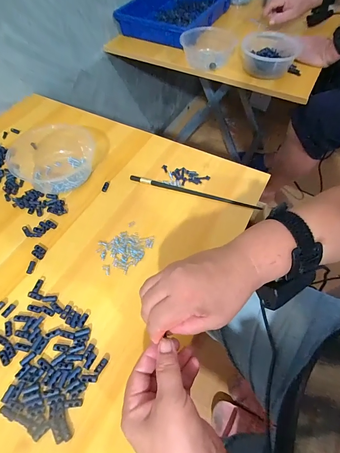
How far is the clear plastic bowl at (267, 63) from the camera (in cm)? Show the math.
Edges: (241, 51), (300, 51)
Real size ≈ 14.7 cm
Size in pixels = 300 − 241 = 59 px
Focal length ≈ 270 px
Distance = focal length × real size / size in pixels = 270 × 14.7 / 59 = 67.3 cm
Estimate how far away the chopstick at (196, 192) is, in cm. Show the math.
Edges: (129, 177), (262, 209)
Real size ≈ 23.5 cm
Size in pixels = √((262 − 129)² + (209 − 177)²) = 137 px
Distance = focal length × real size / size in pixels = 270 × 23.5 / 137 = 46.3 cm
